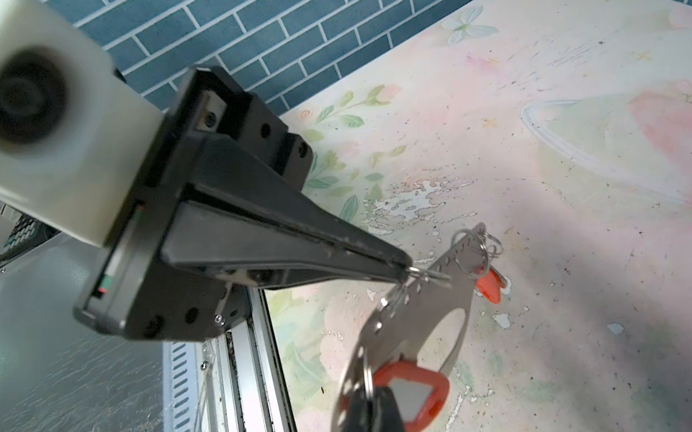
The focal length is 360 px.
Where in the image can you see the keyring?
[393, 336]

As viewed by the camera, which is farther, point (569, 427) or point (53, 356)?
point (53, 356)

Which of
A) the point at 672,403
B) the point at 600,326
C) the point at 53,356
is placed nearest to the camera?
the point at 672,403

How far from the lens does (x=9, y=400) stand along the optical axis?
53.4 cm

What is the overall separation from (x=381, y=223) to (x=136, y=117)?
14.41 inches

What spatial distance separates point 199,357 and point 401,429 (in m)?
0.439

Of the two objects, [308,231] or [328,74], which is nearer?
[308,231]

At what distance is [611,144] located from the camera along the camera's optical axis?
15.91 inches

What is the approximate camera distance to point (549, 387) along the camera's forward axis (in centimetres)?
30.5

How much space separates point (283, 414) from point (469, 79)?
1.655 ft

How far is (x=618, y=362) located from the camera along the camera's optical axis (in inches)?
11.64

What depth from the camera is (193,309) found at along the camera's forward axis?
0.135 m

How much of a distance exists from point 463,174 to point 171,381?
433 millimetres

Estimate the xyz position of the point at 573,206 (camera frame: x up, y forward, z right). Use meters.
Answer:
(0.010, 0.381, 0.253)

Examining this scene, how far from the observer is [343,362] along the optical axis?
1.269 feet

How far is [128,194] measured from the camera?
0.124m

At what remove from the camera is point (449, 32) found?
645 mm

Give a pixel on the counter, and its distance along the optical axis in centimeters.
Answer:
[623,309], 31.4 centimeters

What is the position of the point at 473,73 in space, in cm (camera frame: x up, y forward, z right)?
(21.6, 55.9, 20.9)
